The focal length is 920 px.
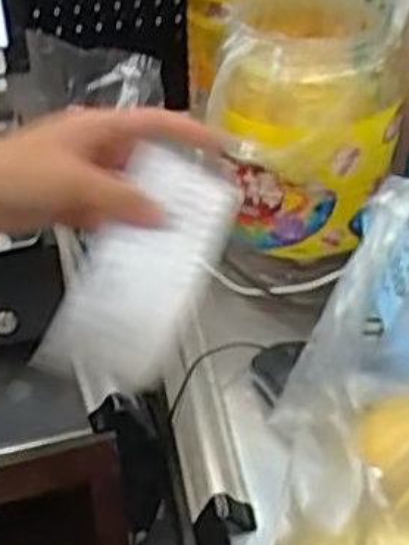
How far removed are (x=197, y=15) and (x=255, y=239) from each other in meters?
0.222

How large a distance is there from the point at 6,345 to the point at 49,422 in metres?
0.082

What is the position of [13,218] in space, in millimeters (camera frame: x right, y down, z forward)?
(-102, -29, 489)

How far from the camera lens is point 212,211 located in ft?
1.670

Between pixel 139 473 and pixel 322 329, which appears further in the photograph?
pixel 139 473

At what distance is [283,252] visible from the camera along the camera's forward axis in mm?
783

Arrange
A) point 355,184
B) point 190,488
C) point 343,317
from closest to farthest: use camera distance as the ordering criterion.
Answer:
1. point 343,317
2. point 190,488
3. point 355,184

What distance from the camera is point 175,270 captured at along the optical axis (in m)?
0.496

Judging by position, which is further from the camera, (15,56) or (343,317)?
(15,56)

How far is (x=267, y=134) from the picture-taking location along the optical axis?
711 millimetres

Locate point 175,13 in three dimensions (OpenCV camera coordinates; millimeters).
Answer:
(-37, -327, 1168)

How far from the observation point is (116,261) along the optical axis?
48.7 cm

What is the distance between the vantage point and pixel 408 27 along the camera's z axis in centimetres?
72.3

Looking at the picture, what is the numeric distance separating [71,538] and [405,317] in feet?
1.379

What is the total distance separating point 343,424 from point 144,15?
0.853m

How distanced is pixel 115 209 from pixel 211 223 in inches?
2.13

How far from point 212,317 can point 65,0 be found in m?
0.618

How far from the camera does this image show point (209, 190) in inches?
20.18

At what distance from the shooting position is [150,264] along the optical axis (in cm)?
49.3

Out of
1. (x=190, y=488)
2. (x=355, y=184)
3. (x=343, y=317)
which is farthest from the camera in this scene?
(x=355, y=184)

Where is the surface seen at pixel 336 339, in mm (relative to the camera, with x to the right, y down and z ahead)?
(62, 32, 442)

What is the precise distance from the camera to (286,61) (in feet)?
2.253
